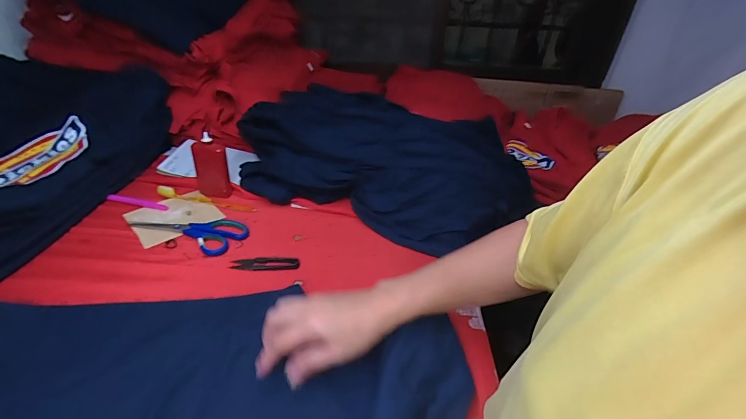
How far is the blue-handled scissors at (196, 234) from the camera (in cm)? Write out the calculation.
Edges: (132, 227), (243, 223)
Actual size across the line of sight ≈ 17.9 cm
Apparent size = √((243 − 132)² + (227 − 223)²) = 111 px
Focal length ≈ 340 px
Depth = focal length × actual size / apparent size = 340 × 17.9 / 111 = 54.8 cm
